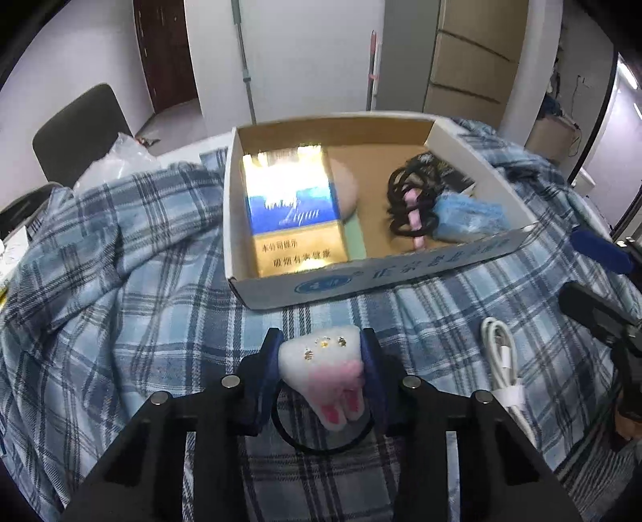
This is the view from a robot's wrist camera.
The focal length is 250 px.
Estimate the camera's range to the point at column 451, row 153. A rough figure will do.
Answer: Estimated at 24 cm.
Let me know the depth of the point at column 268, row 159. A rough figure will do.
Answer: About 14 cm.
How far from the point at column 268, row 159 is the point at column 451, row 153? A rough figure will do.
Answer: Roughly 22 cm.
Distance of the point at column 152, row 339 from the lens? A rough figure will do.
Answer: Close to 13 cm.
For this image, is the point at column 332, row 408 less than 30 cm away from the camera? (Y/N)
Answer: Y
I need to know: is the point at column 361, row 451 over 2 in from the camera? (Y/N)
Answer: Y
